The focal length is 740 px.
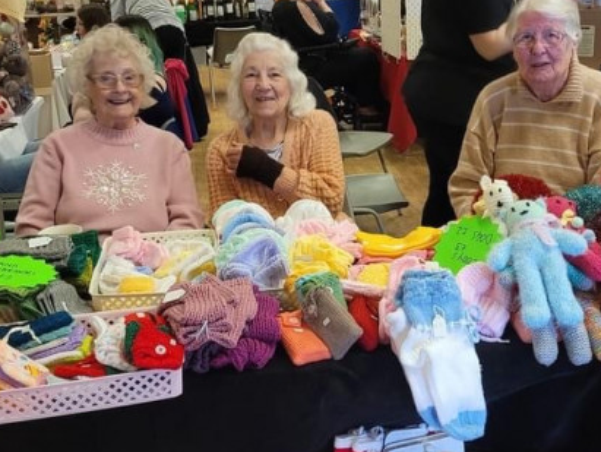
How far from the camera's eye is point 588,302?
1.49 meters

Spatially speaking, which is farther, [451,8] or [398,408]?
[451,8]

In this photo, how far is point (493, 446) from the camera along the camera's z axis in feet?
5.42

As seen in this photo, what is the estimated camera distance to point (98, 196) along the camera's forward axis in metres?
2.31

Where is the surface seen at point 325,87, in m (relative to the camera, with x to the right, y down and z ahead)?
(0.22, -1.20, 6.50)

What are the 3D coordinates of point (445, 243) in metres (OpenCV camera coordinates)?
(0.32, 0.04, 1.66)

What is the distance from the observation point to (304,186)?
2361mm

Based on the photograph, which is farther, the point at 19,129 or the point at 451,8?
the point at 19,129

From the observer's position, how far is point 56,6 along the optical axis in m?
6.73

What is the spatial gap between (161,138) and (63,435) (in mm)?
1261

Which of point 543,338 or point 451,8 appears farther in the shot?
point 451,8

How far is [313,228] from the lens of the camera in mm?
1747

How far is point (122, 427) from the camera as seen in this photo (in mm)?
1399

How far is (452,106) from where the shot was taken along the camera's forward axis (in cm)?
265

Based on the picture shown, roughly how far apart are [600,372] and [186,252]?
3.07 ft

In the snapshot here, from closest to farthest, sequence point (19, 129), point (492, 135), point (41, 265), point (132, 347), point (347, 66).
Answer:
point (132, 347)
point (41, 265)
point (492, 135)
point (19, 129)
point (347, 66)

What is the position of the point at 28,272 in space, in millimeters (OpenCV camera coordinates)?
(-548, 95, 1508)

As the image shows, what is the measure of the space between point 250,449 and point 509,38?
56.0 inches

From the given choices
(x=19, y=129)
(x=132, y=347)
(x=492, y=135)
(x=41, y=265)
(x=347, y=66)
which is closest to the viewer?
(x=132, y=347)

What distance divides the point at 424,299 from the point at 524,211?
318 millimetres

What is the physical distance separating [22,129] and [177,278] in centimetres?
254

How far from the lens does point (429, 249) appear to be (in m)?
1.75

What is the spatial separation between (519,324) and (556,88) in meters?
0.97
